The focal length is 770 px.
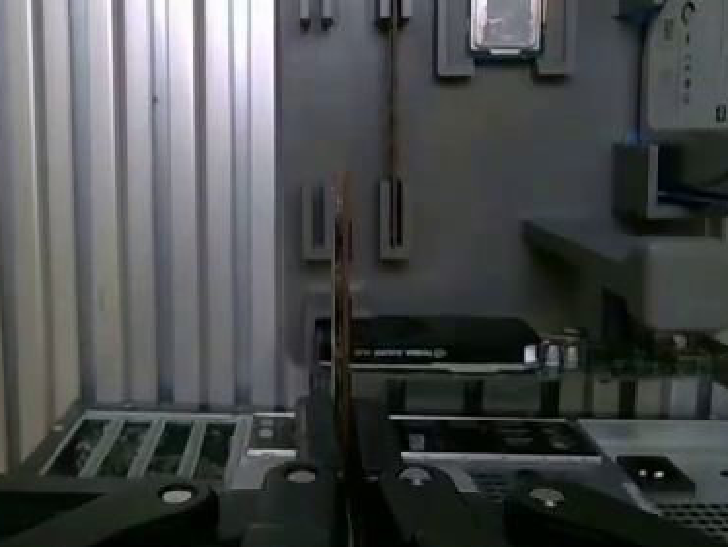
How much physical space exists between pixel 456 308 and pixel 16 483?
0.707ft

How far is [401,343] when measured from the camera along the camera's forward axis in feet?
1.044

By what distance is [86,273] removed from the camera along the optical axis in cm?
37.5

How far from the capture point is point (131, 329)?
38.3 centimetres

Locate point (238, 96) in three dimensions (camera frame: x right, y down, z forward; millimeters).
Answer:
(-61, -86, 366)

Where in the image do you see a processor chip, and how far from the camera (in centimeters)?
(509,18), 35.2 centimeters

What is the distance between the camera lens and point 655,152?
1.134 feet

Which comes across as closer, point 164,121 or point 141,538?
point 141,538

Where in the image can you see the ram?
(341,300)

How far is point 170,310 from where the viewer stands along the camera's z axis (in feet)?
1.256

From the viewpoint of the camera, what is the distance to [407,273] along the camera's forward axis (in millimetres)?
382

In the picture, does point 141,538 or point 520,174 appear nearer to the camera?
point 141,538

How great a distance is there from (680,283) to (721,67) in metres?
0.108

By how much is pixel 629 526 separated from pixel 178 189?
0.306 metres

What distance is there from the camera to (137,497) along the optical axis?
105mm

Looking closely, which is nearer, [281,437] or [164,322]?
[281,437]

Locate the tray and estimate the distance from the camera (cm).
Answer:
(440,152), 37.3 cm

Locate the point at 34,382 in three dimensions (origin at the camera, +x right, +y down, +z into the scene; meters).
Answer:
(-0.169, 0.056, 0.383)

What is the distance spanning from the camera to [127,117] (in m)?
0.363

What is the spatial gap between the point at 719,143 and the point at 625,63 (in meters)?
0.079
